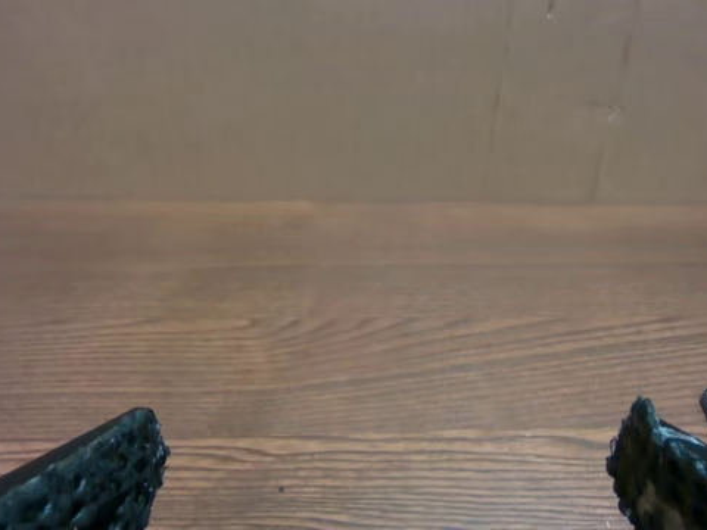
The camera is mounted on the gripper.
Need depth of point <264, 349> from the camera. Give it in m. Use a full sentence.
In this image, the depth of point <264, 349> is roughly 0.379 m.

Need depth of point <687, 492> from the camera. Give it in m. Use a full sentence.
In this image, the depth of point <687, 492> is roughly 0.071 m.

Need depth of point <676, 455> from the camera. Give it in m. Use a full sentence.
In this image, the depth of point <676, 455> is roughly 0.074 m.

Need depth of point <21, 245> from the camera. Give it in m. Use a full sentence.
In this image, the depth of point <21, 245> is roughly 0.536 m.

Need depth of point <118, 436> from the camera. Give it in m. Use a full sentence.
In this image, the depth of point <118, 436> is roughly 0.085 m.

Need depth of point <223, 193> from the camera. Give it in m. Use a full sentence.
In this image, the depth of point <223, 193> is roughly 0.636 m.

